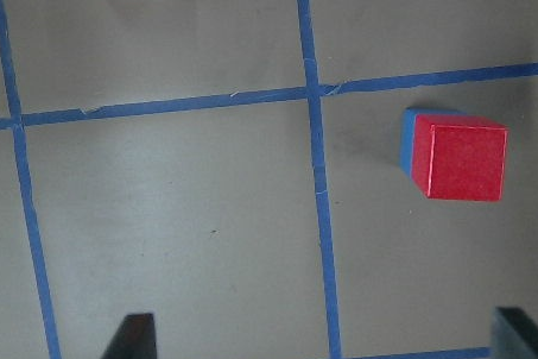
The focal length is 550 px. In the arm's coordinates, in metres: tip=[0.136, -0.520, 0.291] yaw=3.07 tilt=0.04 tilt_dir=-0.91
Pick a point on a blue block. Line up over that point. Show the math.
Blue block: at (410, 114)
Where the gripper would land: (304, 165)
Gap right in the picture ~ 0.081 m
Gap up in the picture ~ 0.041 m
Picture right, in the arm's axes = (cos(yaw), sin(yaw)) = (cos(3.07), sin(3.07)) = (-0.997, 0.072)
Picture up, in the arm's axes = (-sin(yaw), cos(yaw)) = (-0.072, -0.997)
Move = gap right * picture right + gap up * picture up = 0.081 * (-0.997, 0.072) + 0.041 * (-0.072, -0.997) = (-0.084, -0.035) m
New position = tip + move = (0.136, -0.520) + (-0.084, -0.035) = (0.052, -0.555) m
Distance to move = sqrt((-0.084)**2 + (-0.035)**2) = 0.091 m
Lined up before the move (within 0.02 m)? 0.091 >= 0.02, so no
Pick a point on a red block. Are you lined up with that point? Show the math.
Red block: at (460, 150)
Where the gripper would land: (304, 165)
Gap right in the picture ~ 0.098 m
Gap up in the picture ~ 0.022 m
Picture right, in the arm's axes = (cos(yaw), sin(yaw)) = (cos(3.07), sin(3.07)) = (-0.997, 0.072)
Picture up, in the arm's axes = (-sin(yaw), cos(yaw)) = (-0.072, -0.997)
Move = gap right * picture right + gap up * picture up = 0.098 * (-0.997, 0.072) + 0.022 * (-0.072, -0.997) = (-0.099, -0.015) m
New position = tip + move = (0.136, -0.520) + (-0.099, -0.015) = (0.037, -0.535) m
Distance to move = sqrt((-0.099)**2 + (-0.015)**2) = 0.100 m
Lined up (within 0.02 m)? 0.100 >= 0.02, so no
